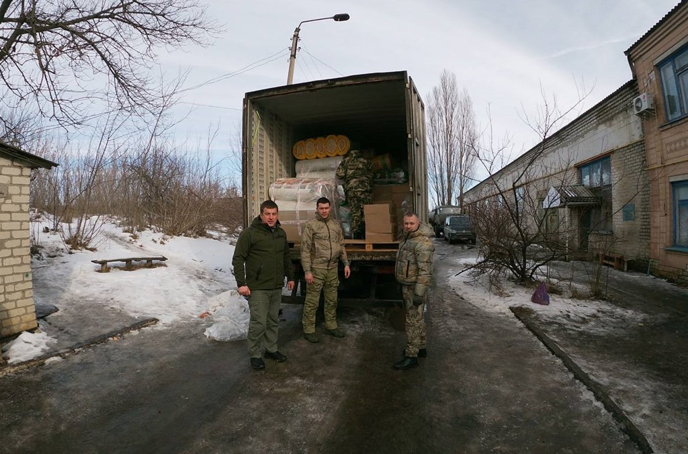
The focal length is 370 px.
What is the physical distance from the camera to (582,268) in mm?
8750

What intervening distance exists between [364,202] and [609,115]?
10.5 m

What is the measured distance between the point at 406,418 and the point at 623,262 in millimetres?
11136

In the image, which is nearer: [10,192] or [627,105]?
[10,192]

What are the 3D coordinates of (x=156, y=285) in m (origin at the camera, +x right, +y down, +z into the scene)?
(-3.49, 1.08, 6.95)

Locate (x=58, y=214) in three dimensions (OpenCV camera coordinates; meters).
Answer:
(-7.04, -0.31, 9.23)

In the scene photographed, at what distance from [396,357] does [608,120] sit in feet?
40.1

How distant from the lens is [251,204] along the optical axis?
6.05 m

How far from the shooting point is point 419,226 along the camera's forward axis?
4242mm

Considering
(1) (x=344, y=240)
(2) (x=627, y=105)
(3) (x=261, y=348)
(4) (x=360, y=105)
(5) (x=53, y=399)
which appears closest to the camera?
(5) (x=53, y=399)

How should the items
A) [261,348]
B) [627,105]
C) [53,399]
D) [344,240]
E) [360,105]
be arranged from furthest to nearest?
[627,105], [360,105], [344,240], [261,348], [53,399]

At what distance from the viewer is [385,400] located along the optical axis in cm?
334

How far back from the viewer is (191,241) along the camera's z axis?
39.1ft

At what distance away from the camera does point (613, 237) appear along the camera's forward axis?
10641mm

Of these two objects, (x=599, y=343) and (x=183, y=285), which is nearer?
(x=599, y=343)

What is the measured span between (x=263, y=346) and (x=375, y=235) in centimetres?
217

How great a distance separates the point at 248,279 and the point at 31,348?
259 centimetres

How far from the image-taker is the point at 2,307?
4.39 metres

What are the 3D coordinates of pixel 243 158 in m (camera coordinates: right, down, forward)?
(-1.60, -1.08, 5.94)

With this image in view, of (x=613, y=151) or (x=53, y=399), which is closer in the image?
(x=53, y=399)

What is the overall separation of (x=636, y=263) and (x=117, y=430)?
1278 centimetres

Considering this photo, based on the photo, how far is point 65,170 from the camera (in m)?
10.7

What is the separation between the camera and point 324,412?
3.12m
